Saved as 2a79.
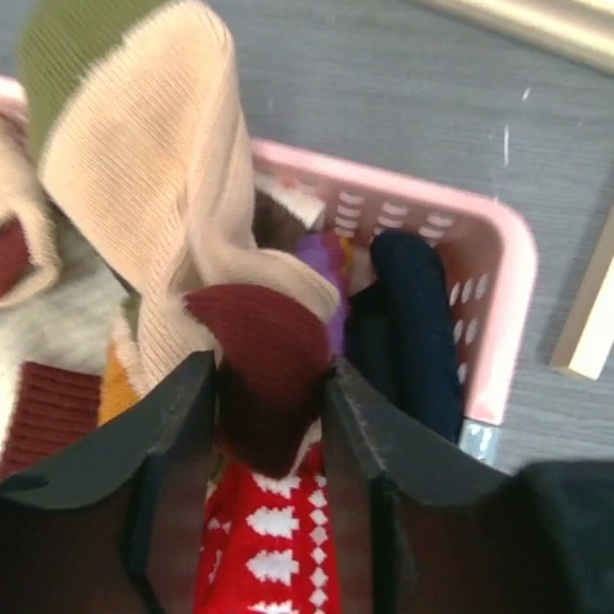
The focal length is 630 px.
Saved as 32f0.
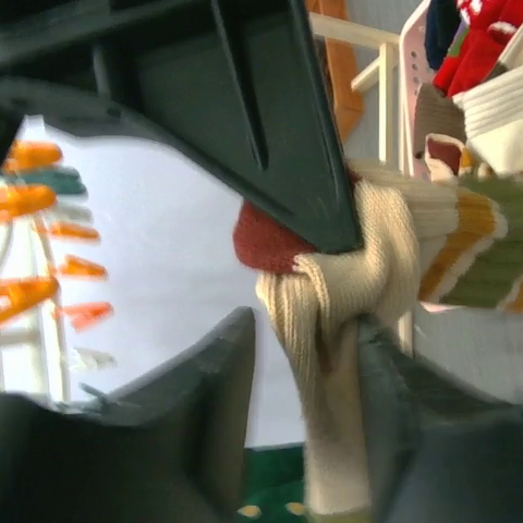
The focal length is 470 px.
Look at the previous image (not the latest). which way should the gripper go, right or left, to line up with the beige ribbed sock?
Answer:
Left.
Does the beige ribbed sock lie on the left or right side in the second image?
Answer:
Right.
